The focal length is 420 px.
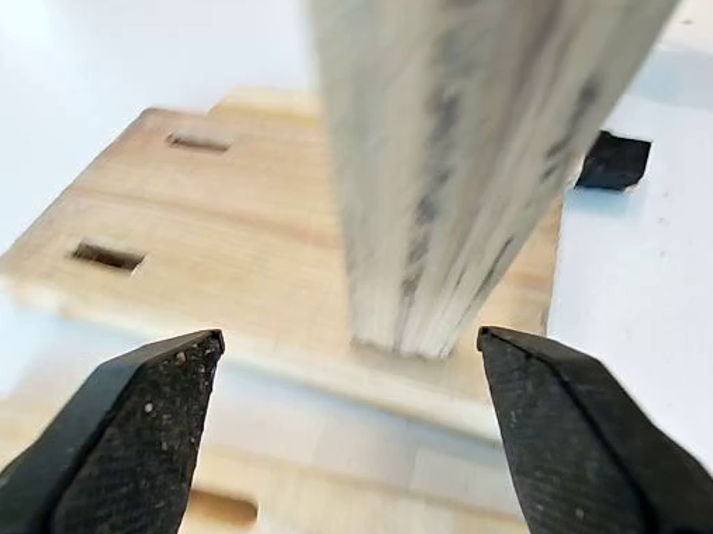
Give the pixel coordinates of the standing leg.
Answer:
[480, 115]

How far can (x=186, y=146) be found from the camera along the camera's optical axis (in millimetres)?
242

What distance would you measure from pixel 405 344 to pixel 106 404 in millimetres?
102

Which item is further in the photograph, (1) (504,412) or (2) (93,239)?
(2) (93,239)

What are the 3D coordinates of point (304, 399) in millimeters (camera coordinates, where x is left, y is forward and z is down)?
(21, 167, 54)

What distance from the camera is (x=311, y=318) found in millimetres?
165

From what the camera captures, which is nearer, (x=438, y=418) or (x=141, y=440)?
(x=141, y=440)

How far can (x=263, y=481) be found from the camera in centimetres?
13.4

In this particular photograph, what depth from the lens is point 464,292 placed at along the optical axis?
10.9cm

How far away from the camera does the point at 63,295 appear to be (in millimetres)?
179

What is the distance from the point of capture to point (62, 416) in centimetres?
5.8

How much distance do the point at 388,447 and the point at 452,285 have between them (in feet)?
0.26

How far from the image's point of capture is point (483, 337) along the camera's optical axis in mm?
94

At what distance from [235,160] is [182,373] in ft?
0.57

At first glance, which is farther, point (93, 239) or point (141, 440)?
point (93, 239)

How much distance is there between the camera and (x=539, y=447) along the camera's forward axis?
0.07 metres

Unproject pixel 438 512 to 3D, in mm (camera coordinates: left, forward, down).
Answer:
(-25, 126, 76)
